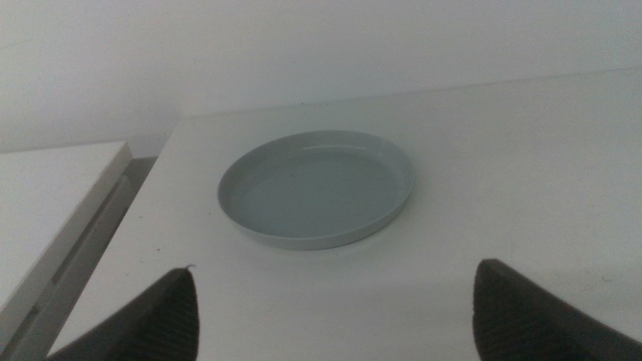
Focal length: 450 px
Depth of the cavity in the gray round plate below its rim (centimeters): 1.6 centimeters
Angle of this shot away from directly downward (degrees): 57 degrees
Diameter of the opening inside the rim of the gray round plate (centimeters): 17.7 centimeters
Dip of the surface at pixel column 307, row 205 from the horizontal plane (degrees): 0 degrees
